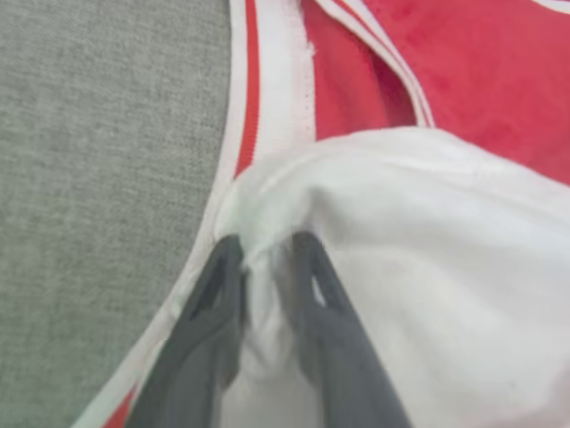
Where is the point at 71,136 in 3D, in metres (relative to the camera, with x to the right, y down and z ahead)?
(-0.047, -0.017, 0.100)

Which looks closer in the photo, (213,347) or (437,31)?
(213,347)

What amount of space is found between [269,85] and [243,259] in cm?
5.3

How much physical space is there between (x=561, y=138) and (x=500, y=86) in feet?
0.088

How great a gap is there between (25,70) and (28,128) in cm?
1.5

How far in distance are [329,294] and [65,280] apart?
5.1 centimetres

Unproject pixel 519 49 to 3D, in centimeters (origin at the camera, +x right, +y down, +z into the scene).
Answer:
(8.5, -5.9, 16.2)

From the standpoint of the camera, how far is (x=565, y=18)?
180 millimetres

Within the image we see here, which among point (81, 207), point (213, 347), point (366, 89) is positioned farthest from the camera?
point (366, 89)

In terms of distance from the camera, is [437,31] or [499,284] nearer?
[499,284]

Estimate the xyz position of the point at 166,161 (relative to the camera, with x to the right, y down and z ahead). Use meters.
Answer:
(-0.028, -0.012, 0.106)

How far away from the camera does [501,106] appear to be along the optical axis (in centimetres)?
14.7

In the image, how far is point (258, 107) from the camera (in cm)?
11.9

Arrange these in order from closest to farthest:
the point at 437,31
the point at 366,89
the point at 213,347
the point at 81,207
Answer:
the point at 213,347
the point at 81,207
the point at 366,89
the point at 437,31

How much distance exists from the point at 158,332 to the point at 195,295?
16 mm

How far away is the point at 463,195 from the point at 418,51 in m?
0.061

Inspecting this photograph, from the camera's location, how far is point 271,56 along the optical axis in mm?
127

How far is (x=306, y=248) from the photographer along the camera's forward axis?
0.094 meters

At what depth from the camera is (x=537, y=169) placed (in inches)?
5.48

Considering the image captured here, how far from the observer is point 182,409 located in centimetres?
6.3

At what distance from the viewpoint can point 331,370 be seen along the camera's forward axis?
6.9cm

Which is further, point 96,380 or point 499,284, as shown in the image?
point 499,284

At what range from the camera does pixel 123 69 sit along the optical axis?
0.112 m
